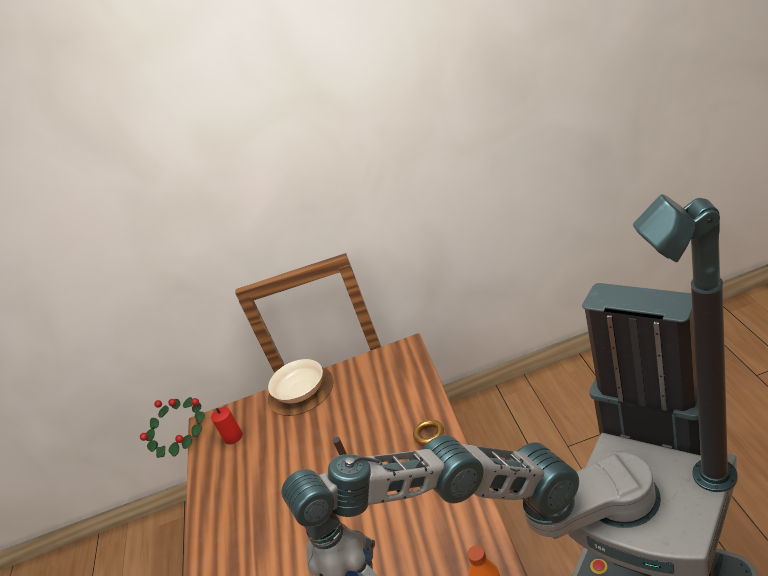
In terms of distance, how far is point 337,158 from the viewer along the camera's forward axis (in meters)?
2.49

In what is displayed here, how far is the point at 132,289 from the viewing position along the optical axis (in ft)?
8.45

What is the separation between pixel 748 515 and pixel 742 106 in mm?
1471

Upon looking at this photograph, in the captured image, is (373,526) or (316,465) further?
(316,465)

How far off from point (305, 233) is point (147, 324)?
2.210 ft

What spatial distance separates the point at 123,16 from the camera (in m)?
2.12

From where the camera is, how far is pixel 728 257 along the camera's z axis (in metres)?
3.08

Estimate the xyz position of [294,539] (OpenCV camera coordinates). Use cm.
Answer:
(-22.6, 63.6, 183.7)

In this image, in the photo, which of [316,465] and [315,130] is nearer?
[316,465]

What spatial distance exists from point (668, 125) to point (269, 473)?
74.49 inches

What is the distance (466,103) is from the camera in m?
2.48

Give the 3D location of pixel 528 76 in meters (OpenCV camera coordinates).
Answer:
(0.493, -0.722, 2.479)

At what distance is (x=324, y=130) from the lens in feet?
7.96

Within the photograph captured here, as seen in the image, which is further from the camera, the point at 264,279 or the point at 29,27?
the point at 264,279

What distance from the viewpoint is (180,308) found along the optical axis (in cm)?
265.5

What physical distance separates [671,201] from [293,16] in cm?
144.2

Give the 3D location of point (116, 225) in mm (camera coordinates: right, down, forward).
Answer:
(-900, -210, 2443)

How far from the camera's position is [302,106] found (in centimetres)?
236.9

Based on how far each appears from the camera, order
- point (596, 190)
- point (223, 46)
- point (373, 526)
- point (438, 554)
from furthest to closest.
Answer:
point (596, 190) → point (223, 46) → point (373, 526) → point (438, 554)

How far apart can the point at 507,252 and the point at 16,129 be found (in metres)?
1.75

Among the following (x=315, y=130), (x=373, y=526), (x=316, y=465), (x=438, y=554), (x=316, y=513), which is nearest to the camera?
(x=316, y=513)

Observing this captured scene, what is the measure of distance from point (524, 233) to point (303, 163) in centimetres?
90.7

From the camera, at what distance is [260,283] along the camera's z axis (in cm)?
247.0
